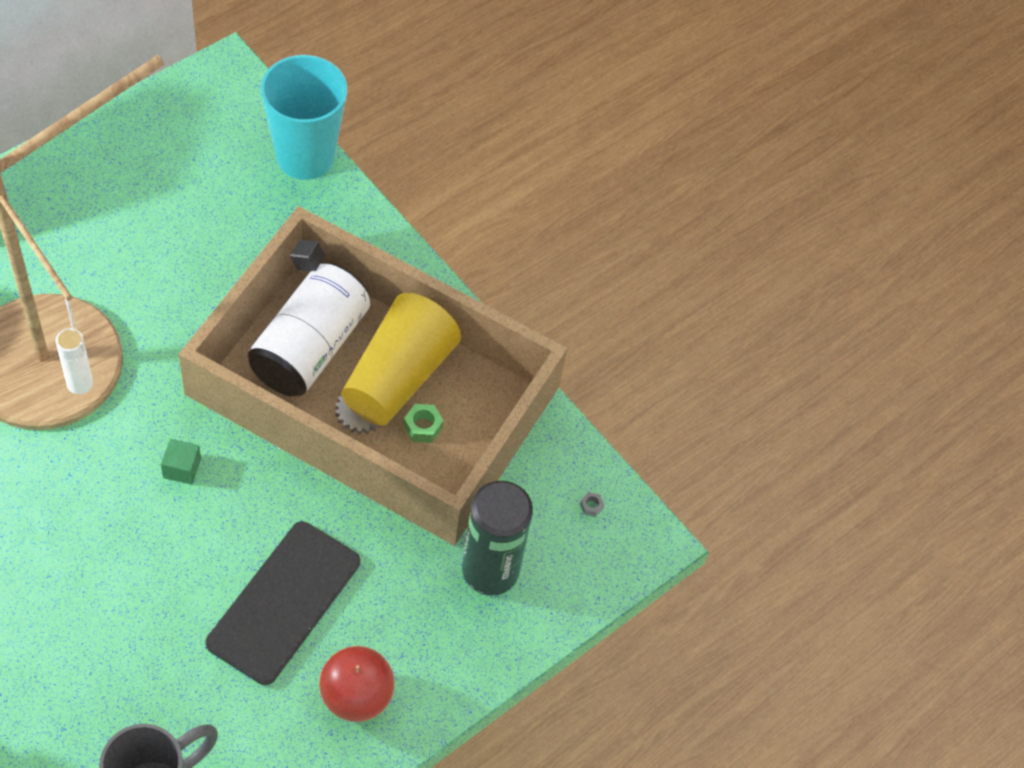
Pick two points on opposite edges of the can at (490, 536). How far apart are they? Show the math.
Real span ≈ 5.1 cm
Edge pixels: (467, 531), (525, 544)
Span in the image = √((525 - 467)² + (544 - 531)²) = 59 px
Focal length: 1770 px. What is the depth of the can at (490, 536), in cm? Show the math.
Depth = focal length × real span / span in the image = 1770 × 5.1 / 59 = 153.0 cm
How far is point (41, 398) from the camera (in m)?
1.662
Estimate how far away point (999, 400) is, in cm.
270.6
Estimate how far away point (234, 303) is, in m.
1.664
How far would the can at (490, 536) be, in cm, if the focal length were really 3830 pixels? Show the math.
Depth = focal length × real span / span in the image = 3830 × 5.1 / 59 = 331.1 cm
